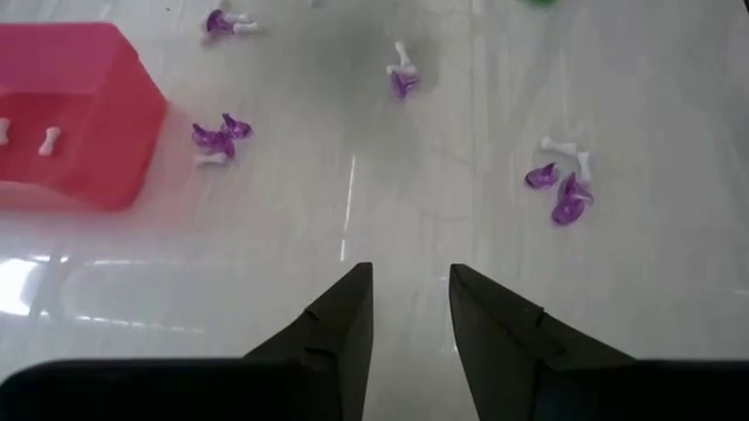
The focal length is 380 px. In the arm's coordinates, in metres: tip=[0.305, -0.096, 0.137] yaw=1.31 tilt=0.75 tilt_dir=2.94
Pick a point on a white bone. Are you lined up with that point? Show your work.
White bone: pixel (53, 132)
Going straight down, the gripper lands at: (407, 331)
Offset right in the image ~ -0.285 m
Offset up in the image ~ 0.156 m
Image right, in the arm's axes = (cos(yaw), sin(yaw)) = (cos(1.31), sin(1.31)) = (0.258, 0.966)
Image up, in the arm's axes = (-sin(yaw), cos(yaw)) = (-0.966, 0.258)
Move = offset right * image right + offset up * image up = -0.285 * (0.258, 0.966) + 0.156 * (-0.966, 0.258) = (-0.224, -0.235) m
New position = tip + move = (0.305, -0.096) + (-0.224, -0.235) = (0.081, -0.331) m
Distance to move = sqrt((-0.224)**2 + (-0.235)**2) = 0.325 m
Lined up (within 0.02 m)? 0.325 >= 0.02, so no
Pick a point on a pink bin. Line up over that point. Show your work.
Pink bin: pixel (76, 83)
Going straight down, the gripper lands at: (407, 331)
Offset right in the image ~ -0.272 m
Offset up in the image ~ 0.200 m
Image right, in the arm's axes = (cos(yaw), sin(yaw)) = (cos(1.31), sin(1.31)) = (0.258, 0.966)
Image up, in the arm's axes = (-sin(yaw), cos(yaw)) = (-0.966, 0.258)
Move = offset right * image right + offset up * image up = -0.272 * (0.258, 0.966) + 0.200 * (-0.966, 0.258) = (-0.263, -0.211) m
New position = tip + move = (0.305, -0.096) + (-0.263, -0.211) = (0.042, -0.307) m
Distance to move = sqrt((-0.263)**2 + (-0.211)**2) = 0.337 m
Lined up before the move (within 0.02 m)? 0.337 >= 0.02, so no
